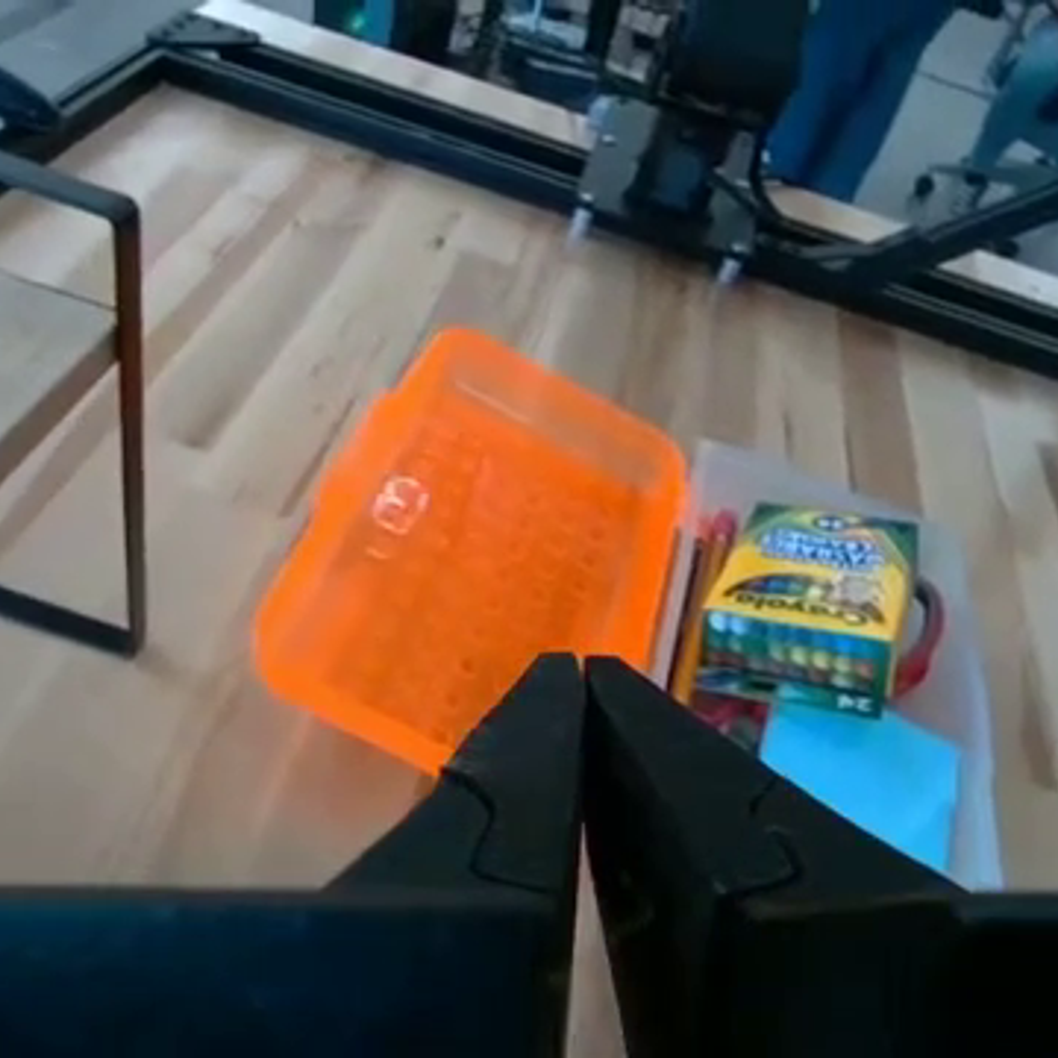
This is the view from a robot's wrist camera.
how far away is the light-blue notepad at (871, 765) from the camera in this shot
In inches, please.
14.3 in
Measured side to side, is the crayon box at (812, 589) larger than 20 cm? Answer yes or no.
no
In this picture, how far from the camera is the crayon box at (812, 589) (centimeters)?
38.3 cm
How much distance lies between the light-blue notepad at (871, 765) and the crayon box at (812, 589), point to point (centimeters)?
7.1 cm
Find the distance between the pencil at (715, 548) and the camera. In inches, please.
17.1 in
